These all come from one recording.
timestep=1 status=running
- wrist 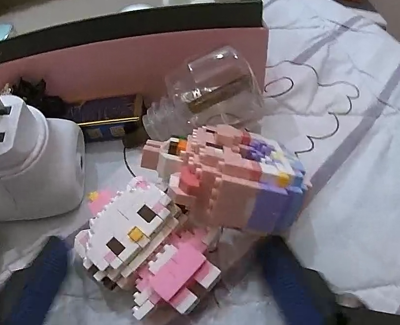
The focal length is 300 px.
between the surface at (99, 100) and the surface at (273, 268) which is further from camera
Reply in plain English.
That's the surface at (99, 100).
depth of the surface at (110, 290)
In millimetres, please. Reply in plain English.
About 100 mm from the camera.
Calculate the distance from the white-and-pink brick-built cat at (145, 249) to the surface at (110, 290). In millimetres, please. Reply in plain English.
Roughly 21 mm.
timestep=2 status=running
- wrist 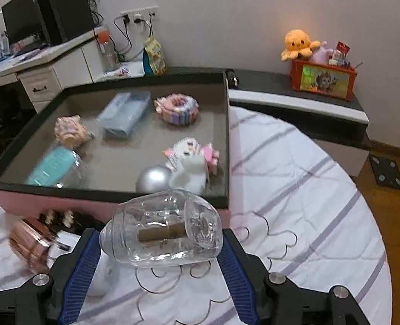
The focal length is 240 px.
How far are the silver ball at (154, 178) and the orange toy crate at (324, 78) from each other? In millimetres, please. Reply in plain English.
Estimated: 1102 mm.
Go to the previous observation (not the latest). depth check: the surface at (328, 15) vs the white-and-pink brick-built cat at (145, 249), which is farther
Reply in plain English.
The surface at (328, 15) lies farther out.
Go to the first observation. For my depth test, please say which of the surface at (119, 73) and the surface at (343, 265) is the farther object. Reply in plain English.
The surface at (119, 73) sits farther back.
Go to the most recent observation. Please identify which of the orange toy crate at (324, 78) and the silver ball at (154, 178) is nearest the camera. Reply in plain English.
It's the silver ball.
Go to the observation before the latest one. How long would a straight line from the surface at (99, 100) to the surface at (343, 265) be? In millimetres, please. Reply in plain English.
Somewhere around 146 mm.
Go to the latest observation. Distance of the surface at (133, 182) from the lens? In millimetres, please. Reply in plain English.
About 256 mm from the camera.
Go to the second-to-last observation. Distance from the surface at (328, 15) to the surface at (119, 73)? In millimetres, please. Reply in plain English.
The distance is about 199 mm.
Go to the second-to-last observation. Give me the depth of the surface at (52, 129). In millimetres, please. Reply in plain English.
118 mm or so.
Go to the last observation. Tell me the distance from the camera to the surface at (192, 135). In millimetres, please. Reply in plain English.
Looks like 313 mm.
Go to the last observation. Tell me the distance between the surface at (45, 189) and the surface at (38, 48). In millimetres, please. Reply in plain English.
About 1502 mm, straight-line.
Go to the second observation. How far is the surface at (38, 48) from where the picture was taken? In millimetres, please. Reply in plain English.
Maybe 1132 mm.
